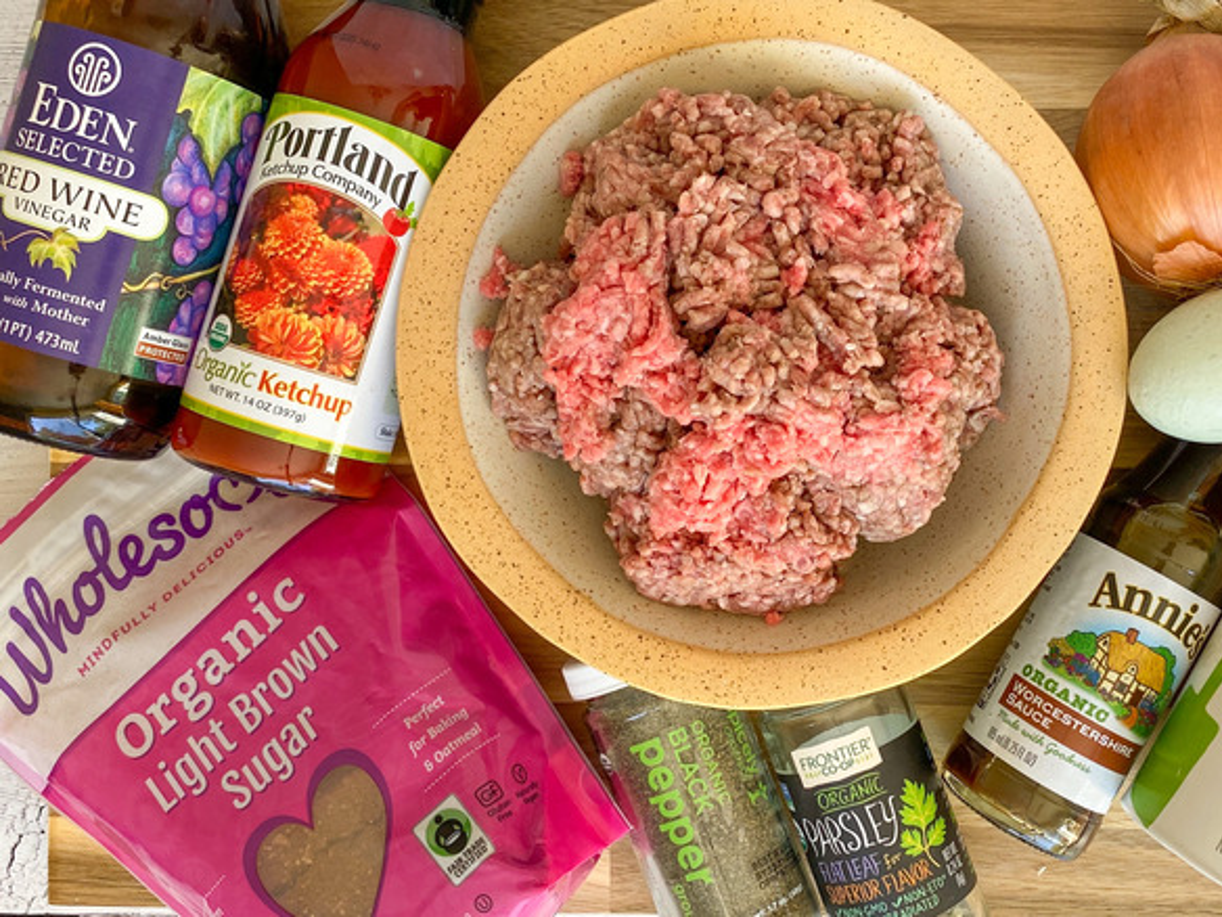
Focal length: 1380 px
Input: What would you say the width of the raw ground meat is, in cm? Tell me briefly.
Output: roughly 15 cm
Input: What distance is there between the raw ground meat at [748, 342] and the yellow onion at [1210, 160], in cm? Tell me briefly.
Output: 15 cm
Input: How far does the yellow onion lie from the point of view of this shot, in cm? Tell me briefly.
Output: I'd say 41 cm.
